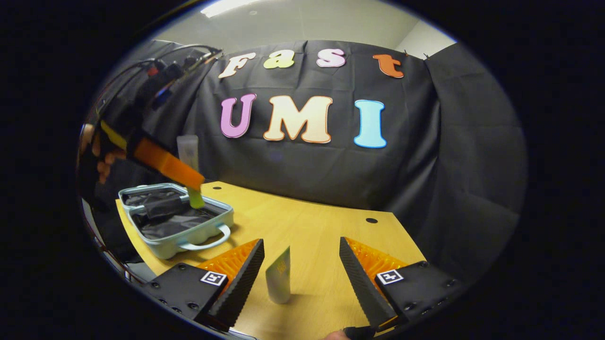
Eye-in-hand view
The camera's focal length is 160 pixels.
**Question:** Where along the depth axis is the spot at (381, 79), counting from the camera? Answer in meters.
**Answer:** 0.641 meters or so.

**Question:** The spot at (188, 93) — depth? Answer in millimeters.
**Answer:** I'd estimate 785 millimeters.

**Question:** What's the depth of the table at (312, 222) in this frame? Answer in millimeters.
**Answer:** It's about 548 millimeters away.

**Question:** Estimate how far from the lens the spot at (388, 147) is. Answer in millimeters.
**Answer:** It's about 677 millimeters away.

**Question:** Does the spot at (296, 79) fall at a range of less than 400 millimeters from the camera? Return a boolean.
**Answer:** False

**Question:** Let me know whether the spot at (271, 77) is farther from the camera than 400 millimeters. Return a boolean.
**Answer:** True

